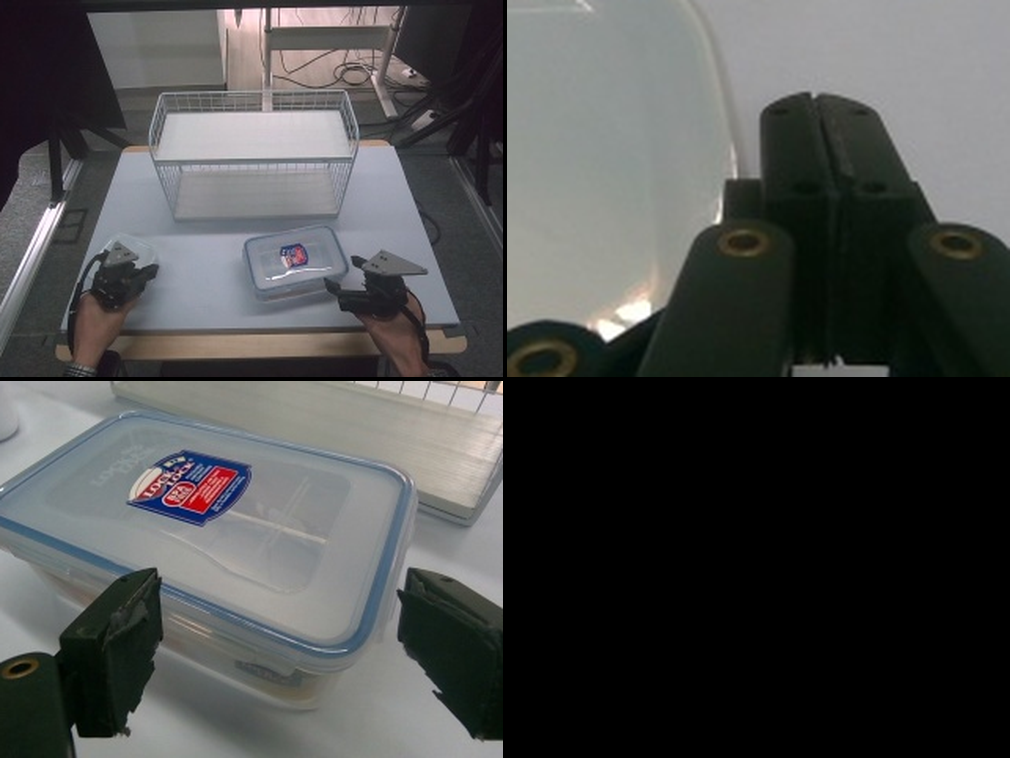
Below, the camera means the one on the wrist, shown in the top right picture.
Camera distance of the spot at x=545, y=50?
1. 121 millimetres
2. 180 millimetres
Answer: 2
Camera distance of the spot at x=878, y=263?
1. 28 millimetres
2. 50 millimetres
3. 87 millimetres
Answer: 3
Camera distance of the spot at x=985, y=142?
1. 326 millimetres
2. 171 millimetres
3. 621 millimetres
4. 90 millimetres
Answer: 2
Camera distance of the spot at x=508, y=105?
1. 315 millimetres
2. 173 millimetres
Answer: 2
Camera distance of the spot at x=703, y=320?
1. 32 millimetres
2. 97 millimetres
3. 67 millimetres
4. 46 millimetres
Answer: 3
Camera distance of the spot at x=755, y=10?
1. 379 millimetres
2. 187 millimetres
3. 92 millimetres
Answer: 2
